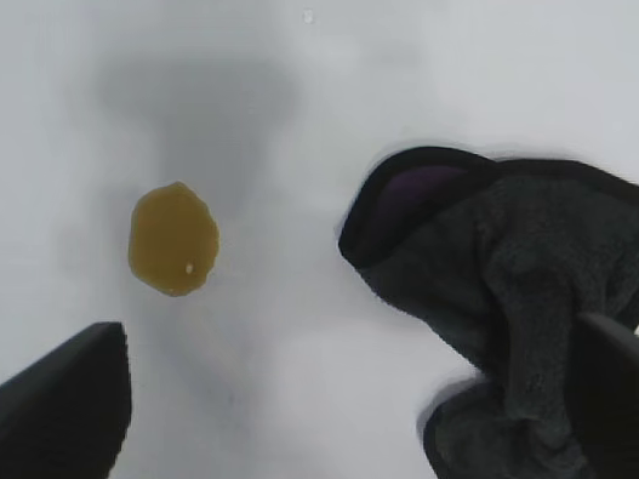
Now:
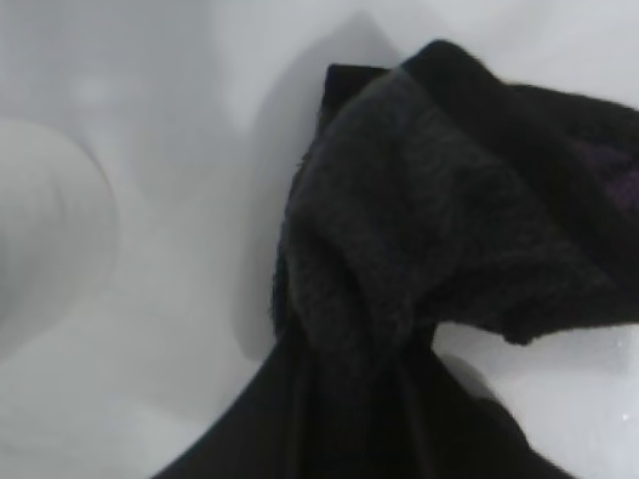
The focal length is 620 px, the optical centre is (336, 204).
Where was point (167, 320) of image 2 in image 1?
[69, 317]
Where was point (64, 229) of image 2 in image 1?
[20, 284]
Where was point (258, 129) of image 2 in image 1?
[94, 217]
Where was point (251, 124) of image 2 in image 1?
[91, 215]
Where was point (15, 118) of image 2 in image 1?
out of view
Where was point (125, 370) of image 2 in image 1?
[54, 347]
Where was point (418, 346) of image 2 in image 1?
on the gripper
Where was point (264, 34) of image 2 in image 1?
[91, 174]
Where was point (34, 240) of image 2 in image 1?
[8, 293]
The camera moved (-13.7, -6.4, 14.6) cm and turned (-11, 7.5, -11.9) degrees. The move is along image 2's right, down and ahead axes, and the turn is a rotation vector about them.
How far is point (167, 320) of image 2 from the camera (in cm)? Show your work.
Same point in image 1: (69, 317)
Lens distortion: small
With the camera's turn undone = (69, 317) rotated by (11, -7.5, 11.9) degrees = (-37, 132)
Parallax in x = -37 − 167 = -204 px
Pixels from centre = -37 − 336 = -373 px
Depth = (focal length × move right − pixels from centre × move ahead) / parallax = (620 × (-13.7) − (-373) × 14.6) / (-204) = (-8494 − (-5445.8)) / (-204) = -3048.2 / (-204) = 14.9 cm
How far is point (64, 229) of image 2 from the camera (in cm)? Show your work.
Same point in image 1: (20, 284)
Lens distortion: small
With the camera's turn undone = (20, 284) rotated by (11, -7.5, 11.9) degrees = (-89, 85)
Parallax in x = -89 − 64 = -153 px
Pixels from centre = -89 − 336 = -425 px
Depth = (focal length × move right − pixels from centre × move ahead) / parallax = (620 × (-13.7) − (-425) × 14.6) / (-153) = (-8494 − (-6205)) / (-153) = -2289 / (-153) = 15.0 cm
